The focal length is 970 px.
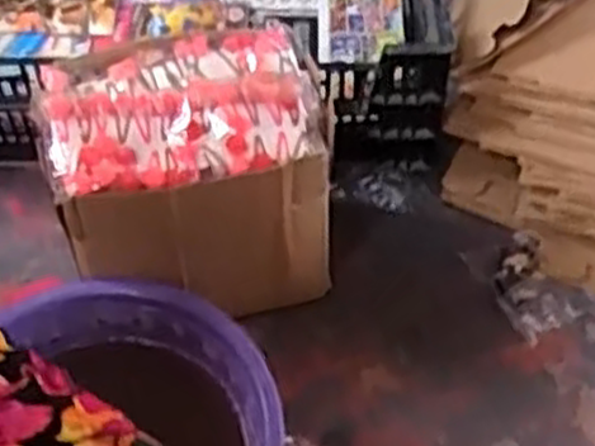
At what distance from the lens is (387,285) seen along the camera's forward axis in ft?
3.152

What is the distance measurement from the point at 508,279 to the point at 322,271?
183 millimetres

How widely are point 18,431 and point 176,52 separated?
618 mm

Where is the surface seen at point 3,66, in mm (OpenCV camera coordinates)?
(-294, -157, 985)

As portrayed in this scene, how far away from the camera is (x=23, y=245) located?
1080 mm

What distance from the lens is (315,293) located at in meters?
0.956

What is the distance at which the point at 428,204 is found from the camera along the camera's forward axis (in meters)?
1.031

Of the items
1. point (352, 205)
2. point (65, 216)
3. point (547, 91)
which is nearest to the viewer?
point (65, 216)

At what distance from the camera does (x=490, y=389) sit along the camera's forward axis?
93.8 cm

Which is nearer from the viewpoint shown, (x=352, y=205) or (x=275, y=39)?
(x=275, y=39)

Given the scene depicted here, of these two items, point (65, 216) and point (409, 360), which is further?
point (409, 360)

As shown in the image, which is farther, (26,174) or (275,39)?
(26,174)

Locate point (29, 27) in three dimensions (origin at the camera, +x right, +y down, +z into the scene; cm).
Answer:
(-30.9, -22.6, 113.4)

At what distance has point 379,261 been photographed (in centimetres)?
98.9

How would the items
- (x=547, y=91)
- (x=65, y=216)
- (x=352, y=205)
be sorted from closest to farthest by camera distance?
(x=65, y=216) < (x=547, y=91) < (x=352, y=205)

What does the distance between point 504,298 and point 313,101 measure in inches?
10.74

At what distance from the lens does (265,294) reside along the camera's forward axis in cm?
93.5

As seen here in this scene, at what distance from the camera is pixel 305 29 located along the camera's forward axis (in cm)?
114.3

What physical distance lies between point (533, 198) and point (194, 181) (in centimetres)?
37.1

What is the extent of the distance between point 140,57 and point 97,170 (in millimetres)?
132

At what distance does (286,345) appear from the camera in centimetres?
93.5

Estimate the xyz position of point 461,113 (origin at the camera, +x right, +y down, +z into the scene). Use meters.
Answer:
(0.171, -0.115, 1.006)

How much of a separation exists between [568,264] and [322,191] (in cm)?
30.2
